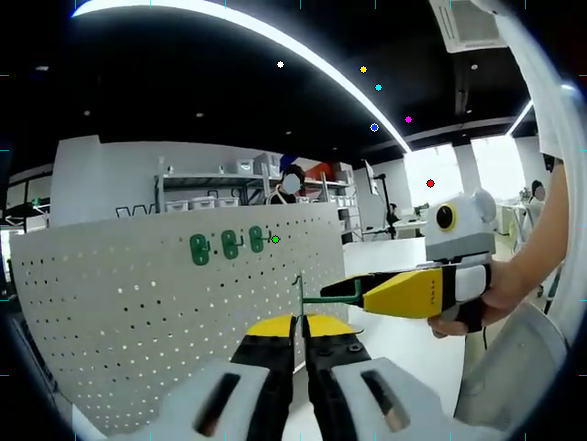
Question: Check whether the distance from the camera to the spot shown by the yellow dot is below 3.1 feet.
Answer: nope

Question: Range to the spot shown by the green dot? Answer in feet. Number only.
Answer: 1.2

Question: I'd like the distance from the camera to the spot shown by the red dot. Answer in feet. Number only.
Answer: 14.7

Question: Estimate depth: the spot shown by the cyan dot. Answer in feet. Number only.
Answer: 7.7

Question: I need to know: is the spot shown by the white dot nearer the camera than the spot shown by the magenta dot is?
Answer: yep

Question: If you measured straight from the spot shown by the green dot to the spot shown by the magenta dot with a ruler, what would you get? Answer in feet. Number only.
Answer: 14.9

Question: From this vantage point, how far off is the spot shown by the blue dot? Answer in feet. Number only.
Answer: 11.8

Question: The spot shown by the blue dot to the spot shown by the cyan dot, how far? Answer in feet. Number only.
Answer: 4.3

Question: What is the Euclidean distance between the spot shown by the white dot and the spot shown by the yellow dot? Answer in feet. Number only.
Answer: 3.9

